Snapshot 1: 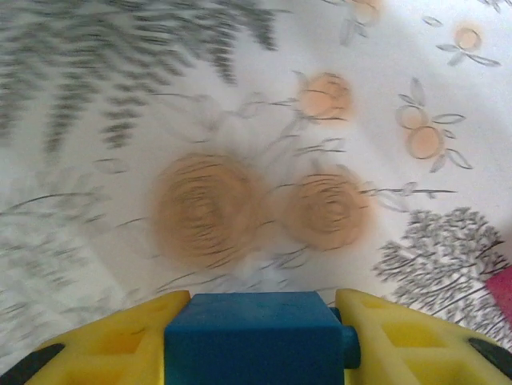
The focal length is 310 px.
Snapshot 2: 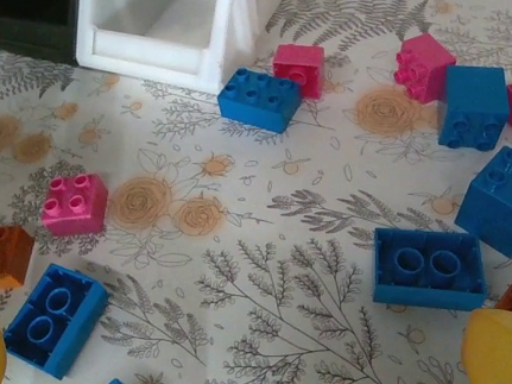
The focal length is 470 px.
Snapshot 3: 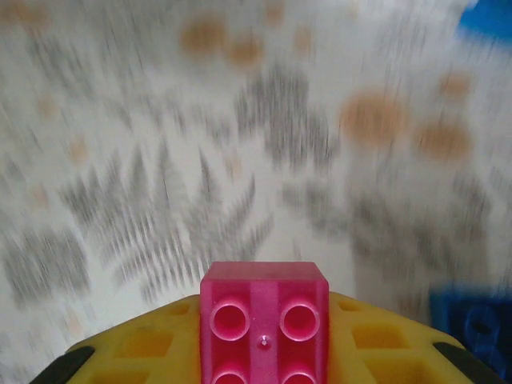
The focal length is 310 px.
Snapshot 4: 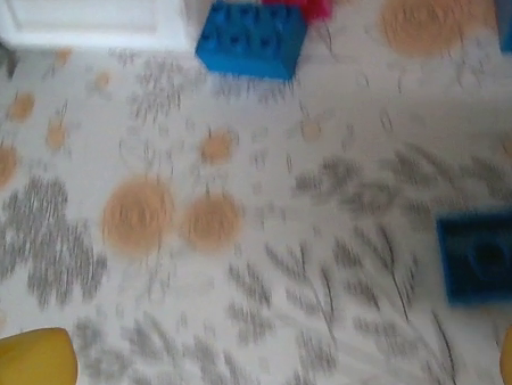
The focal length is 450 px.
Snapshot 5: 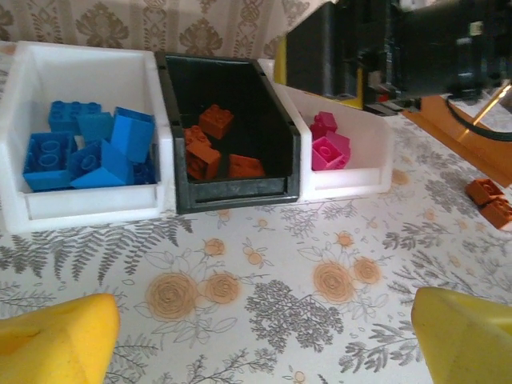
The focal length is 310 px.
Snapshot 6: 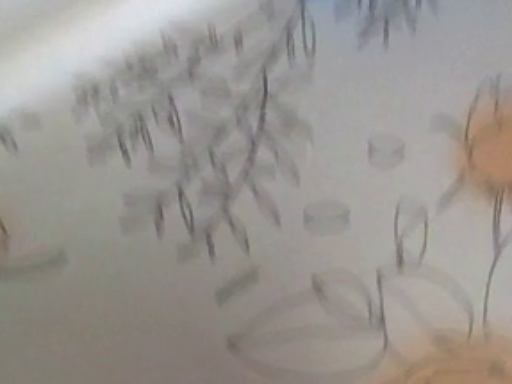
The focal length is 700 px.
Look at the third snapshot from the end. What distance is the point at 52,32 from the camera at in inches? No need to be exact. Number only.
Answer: 9
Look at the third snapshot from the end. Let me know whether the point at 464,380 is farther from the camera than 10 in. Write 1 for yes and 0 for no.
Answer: 0
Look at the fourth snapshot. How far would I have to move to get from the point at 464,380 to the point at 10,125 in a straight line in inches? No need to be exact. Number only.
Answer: 11
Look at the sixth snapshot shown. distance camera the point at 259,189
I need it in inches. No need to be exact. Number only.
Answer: 5
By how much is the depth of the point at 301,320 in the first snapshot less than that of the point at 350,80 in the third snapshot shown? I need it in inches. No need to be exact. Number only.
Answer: 5
